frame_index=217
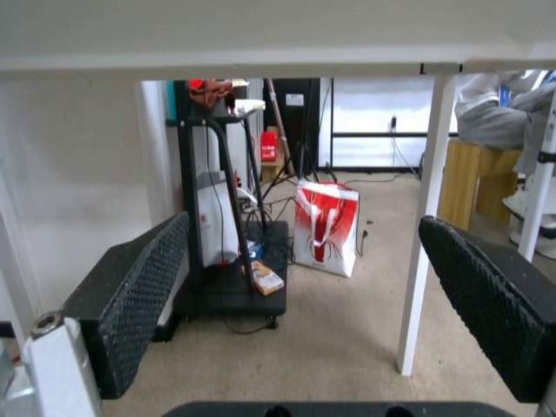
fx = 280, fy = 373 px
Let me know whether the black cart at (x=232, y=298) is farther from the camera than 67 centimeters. yes
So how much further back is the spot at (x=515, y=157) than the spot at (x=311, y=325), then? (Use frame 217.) about 62 centimeters
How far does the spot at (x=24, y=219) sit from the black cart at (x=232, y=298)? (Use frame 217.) about 69 centimeters
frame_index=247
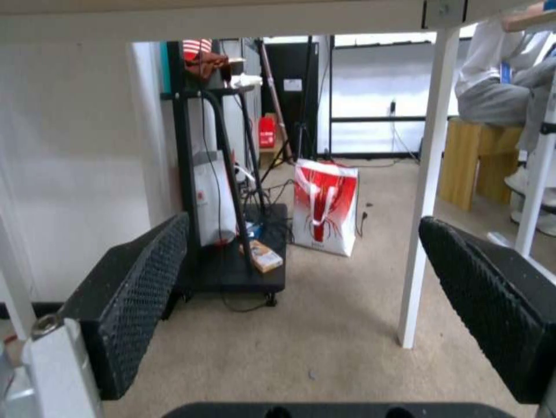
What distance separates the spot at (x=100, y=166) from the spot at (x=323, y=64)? about 220 centimeters
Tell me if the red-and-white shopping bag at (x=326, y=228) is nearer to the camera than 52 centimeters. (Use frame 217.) no
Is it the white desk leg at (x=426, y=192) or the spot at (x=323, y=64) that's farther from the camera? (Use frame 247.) the spot at (x=323, y=64)
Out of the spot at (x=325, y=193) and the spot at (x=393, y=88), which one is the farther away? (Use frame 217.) the spot at (x=393, y=88)
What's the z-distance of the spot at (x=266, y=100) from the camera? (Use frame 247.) about 271 centimeters
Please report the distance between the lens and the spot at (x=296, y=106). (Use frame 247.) about 264 centimeters
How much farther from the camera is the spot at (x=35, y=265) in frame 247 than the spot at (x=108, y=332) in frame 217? 87 centimeters
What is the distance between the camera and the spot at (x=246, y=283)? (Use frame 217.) about 111 centimeters
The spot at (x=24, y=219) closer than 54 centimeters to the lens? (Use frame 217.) no
